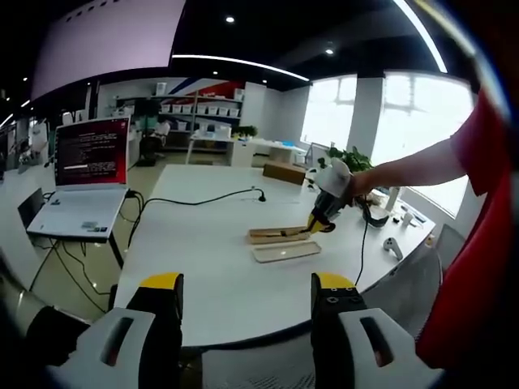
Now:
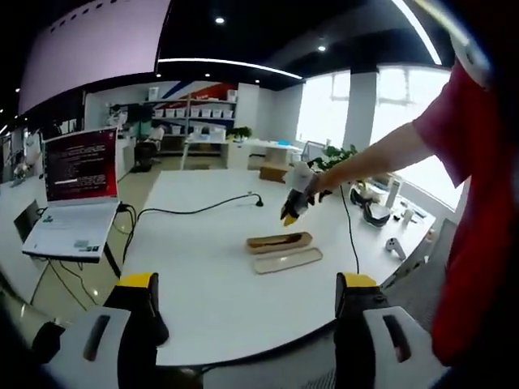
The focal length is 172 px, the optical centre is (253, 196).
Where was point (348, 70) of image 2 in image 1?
[354, 74]
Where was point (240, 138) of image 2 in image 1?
[245, 136]
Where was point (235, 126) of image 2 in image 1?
[241, 124]
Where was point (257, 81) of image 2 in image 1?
[264, 81]
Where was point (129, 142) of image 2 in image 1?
[135, 135]
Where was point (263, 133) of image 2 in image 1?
[267, 133]
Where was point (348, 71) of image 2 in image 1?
[354, 76]
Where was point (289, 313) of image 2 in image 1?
[286, 300]
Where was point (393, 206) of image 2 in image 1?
[393, 209]
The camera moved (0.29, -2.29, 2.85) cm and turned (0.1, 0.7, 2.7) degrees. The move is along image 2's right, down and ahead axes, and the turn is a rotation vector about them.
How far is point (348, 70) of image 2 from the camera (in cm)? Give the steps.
Match in image 1: (354, 74)
Lens distortion: too large to triangulate
Estimated depth ≈ 258.2 cm
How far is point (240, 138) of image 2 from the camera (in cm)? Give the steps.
Match in image 1: (245, 136)
Lens distortion: small
Without the rotation = (245, 136) rotated by (-0.1, -0.7, -2.7) degrees = (240, 137)
Parallax in y = 137 - 138 = -1 px, too small to triangulate
Estimated depth ≈ 354.4 cm
